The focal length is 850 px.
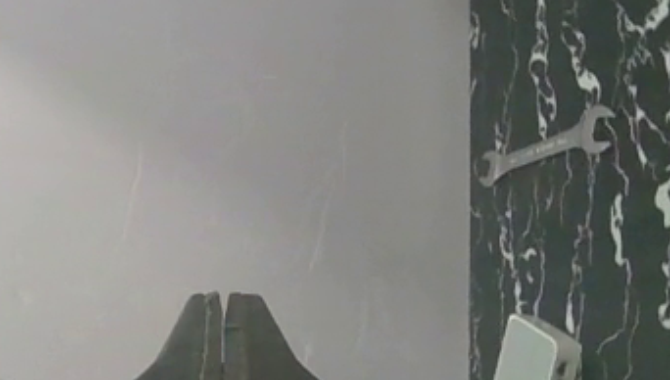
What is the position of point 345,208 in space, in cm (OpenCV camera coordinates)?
(0.8, 1.9, 87.0)

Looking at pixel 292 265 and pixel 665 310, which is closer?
pixel 665 310

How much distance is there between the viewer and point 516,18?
0.82m

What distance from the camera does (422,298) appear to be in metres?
0.88

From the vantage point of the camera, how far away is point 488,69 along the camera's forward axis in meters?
0.85

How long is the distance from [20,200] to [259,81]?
265 millimetres

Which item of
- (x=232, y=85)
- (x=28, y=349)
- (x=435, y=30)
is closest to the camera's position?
(x=28, y=349)

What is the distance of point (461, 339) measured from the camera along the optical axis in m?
0.85

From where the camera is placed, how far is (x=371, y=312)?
860 mm

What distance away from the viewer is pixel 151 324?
77.3 centimetres

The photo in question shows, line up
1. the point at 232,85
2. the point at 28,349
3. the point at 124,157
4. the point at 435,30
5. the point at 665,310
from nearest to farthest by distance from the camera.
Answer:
1. the point at 665,310
2. the point at 28,349
3. the point at 124,157
4. the point at 232,85
5. the point at 435,30

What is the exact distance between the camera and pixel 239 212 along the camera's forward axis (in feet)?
2.71

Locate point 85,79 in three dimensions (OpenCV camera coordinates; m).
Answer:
(-0.239, -0.105, 0.790)

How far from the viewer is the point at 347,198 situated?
2.863 feet

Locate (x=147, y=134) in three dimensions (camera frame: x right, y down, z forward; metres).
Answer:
(-0.181, -0.053, 0.804)

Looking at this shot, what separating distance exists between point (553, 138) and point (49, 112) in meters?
0.45

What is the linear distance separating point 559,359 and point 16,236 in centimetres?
47.1

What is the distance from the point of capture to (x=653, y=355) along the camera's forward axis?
60.5cm

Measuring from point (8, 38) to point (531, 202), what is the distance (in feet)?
1.64

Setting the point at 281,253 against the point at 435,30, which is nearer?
the point at 281,253

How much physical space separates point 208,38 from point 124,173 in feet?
0.54

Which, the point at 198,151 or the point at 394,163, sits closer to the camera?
the point at 198,151

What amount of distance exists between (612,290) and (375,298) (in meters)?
0.27
